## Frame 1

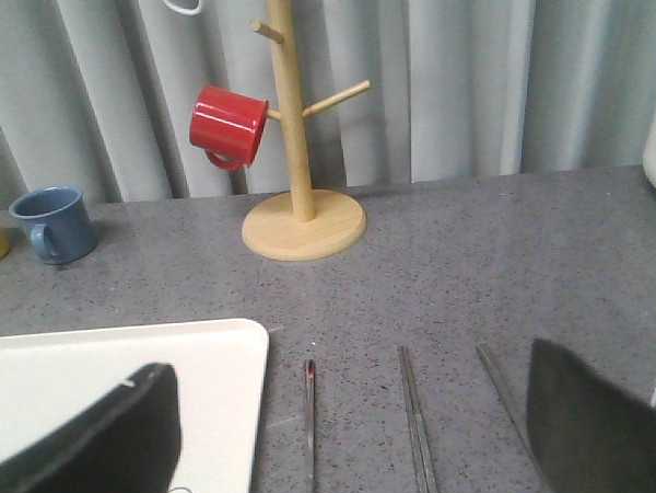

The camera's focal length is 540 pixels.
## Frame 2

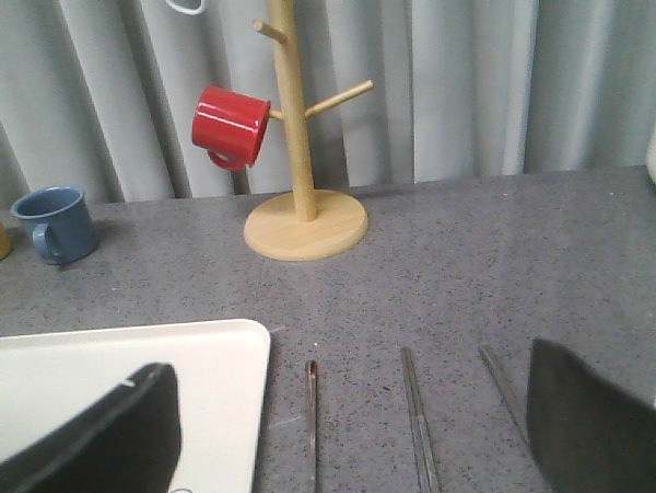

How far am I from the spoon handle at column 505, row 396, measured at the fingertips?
Approx. 33.1 cm.

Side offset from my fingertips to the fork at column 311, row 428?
3.1 cm left.

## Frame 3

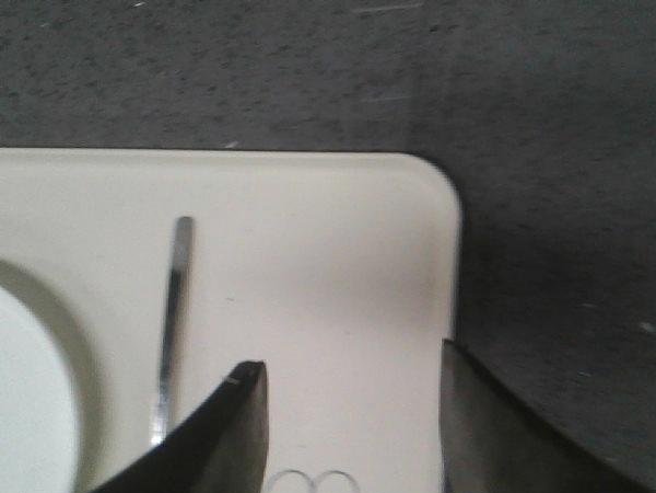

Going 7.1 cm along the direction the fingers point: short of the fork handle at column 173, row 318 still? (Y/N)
Y.

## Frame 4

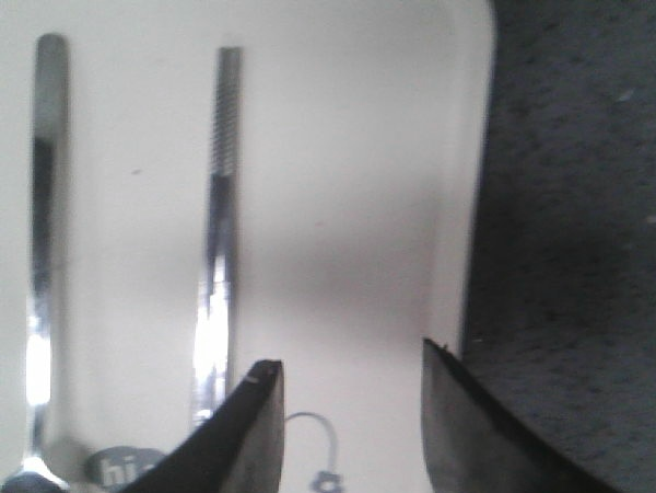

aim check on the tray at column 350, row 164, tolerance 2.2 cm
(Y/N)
N.

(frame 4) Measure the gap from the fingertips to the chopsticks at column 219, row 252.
Approx. 8.9 cm.

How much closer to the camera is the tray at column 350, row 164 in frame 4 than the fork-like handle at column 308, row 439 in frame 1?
21.3 cm.

